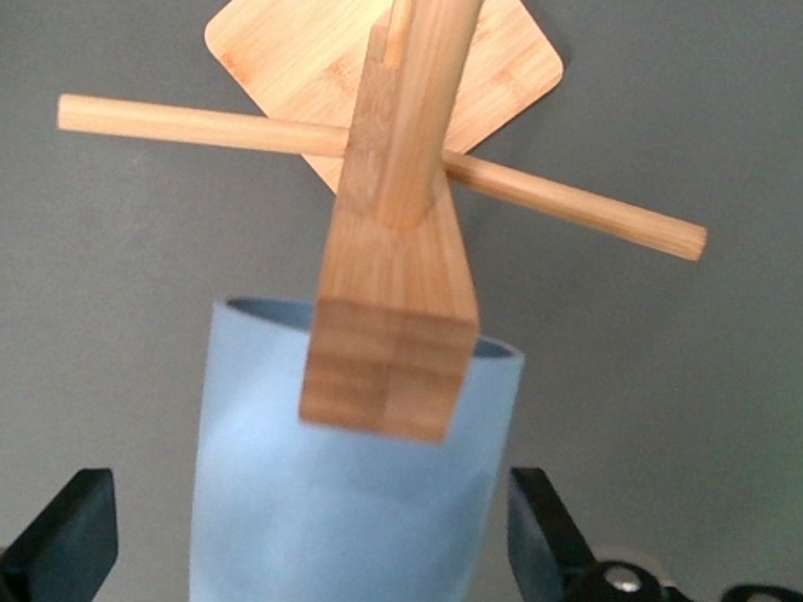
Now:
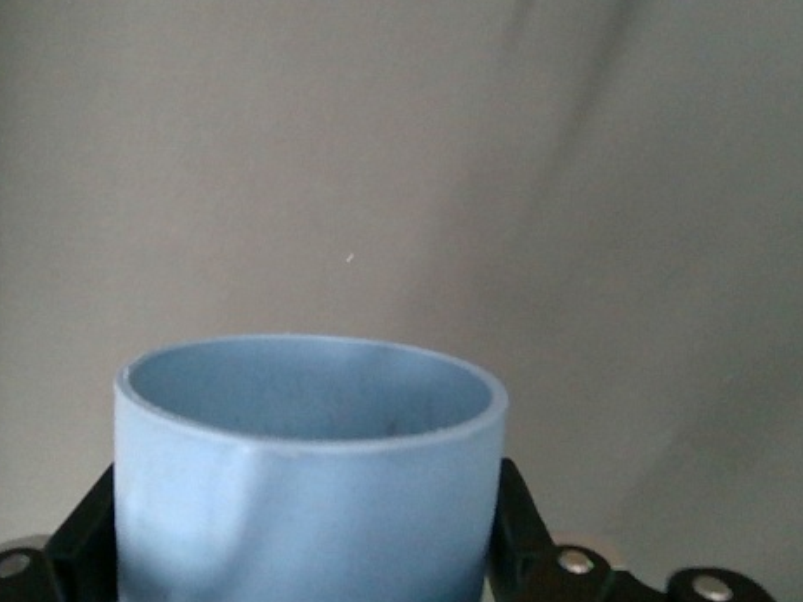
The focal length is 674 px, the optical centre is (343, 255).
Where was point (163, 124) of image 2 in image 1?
[29, 349]
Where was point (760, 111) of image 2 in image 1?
[583, 398]
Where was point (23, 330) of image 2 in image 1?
out of view
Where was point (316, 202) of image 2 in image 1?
[174, 431]
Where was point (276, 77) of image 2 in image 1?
[141, 322]
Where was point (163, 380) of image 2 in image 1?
moved
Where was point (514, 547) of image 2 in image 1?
on the gripper
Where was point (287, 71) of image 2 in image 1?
[151, 319]
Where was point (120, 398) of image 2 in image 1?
moved
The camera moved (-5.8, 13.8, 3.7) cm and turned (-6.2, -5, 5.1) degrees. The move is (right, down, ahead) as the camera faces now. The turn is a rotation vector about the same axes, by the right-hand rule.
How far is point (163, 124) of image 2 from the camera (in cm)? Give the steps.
Same point in image 1: (29, 349)
Lens distortion: small
Corrected for the turn = (29, 349) rotated by (6.2, 5, -5.1) degrees = (107, 297)
Disparity in y = 297 - 124 = 173 px
Pixels from centre = 297 - 255 = 42 px
Depth = (focal length * move down - pixels from centre * move ahead) / disparity = (674 * 13.8 - 42 * 3.7) / 173 = (9301.2 - 155.4) / 173 = 9145.8 / 173 = 52.9 cm
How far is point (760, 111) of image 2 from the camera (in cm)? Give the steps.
Same point in image 1: (583, 398)
Lens distortion: small
Corrected for the turn = (583, 398) rotated by (6.2, 5, -5.1) degrees = (656, 302)
Disparity in y = 302 - 111 = 191 px
Pixels from centre = 302 - 255 = 47 px
Depth = (focal length * move down - pixels from centre * move ahead) / disparity = (674 * 13.8 - 47 * 3.7) / 191 = (9301.2 - 173.9) / 191 = 9127.3 / 191 = 47.8 cm
